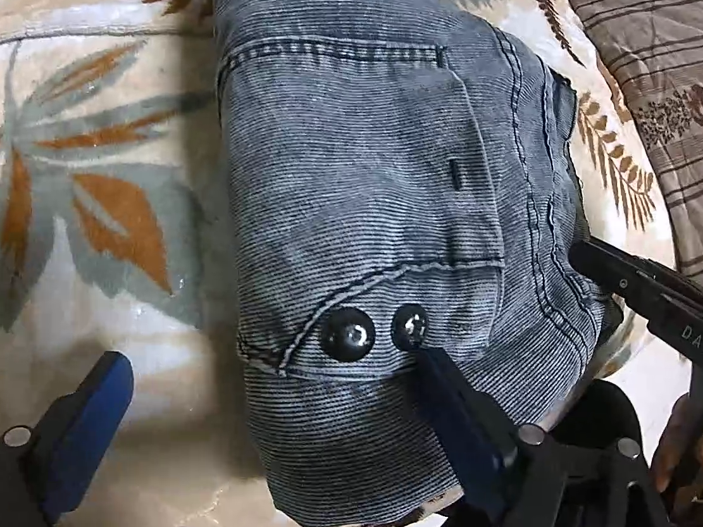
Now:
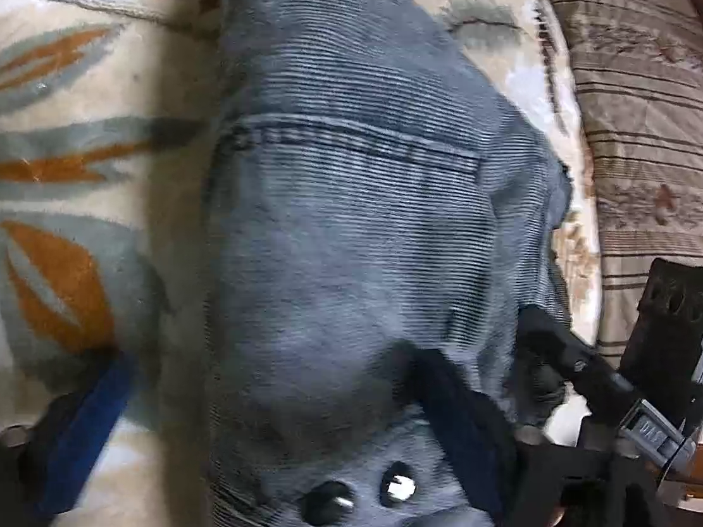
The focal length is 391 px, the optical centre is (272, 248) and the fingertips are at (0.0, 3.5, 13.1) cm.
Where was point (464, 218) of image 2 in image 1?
[436, 90]
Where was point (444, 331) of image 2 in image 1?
[448, 181]
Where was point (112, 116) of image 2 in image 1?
[148, 97]
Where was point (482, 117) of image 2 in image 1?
[432, 20]
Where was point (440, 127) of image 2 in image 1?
[391, 31]
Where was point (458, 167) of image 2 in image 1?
[418, 57]
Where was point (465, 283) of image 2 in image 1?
[455, 135]
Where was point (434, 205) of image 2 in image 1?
[404, 85]
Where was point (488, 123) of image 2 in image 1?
[440, 24]
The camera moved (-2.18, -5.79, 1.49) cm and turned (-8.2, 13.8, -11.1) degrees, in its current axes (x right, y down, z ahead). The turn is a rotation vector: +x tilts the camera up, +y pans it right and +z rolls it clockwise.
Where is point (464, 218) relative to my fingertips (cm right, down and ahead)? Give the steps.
Same point in image 1: (436, 90)
Lens distortion: too large to triangulate
Depth ≈ 11.6 cm
Right of the camera ≈ 6.3 cm
Down from the camera ≈ -1.0 cm
From the fingertips = (right, down, depth) − fingertips = (6.3, -1.0, 11.6) − (0.0, 3.5, 13.1) = (6.3, -4.5, -1.5) cm
Between the fingers? no
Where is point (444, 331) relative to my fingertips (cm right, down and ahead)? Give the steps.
Same point in image 1: (448, 181)
Lens distortion: significant, but it mostly cancels in the depth
Corrected for the turn = (448, 181) rotated by (8.2, -13.8, 11.1) degrees = (362, 154)
Parallax in y = 154 − 331 = -177 px
Pixels from centre = 154 − 248 = -94 px
Depth = (focal length × move down − pixels from centre × move ahead) ÷ parallax = (391 × (-5.79) − (-94) × 1.49) ÷ (-177) = (-2263.89 − (-140.06)) ÷ (-177) = -2123.83 ÷ (-177) = 12.0 cm
Right of the camera ≈ 5.8 cm
Down from the camera ≈ 2.8 cm
From the fingertips = (right, down, depth) − fingertips = (5.8, 2.8, 12.0) − (0.0, 3.5, 13.1) = (5.8, -0.7, -1.1) cm
Between the fingers? no
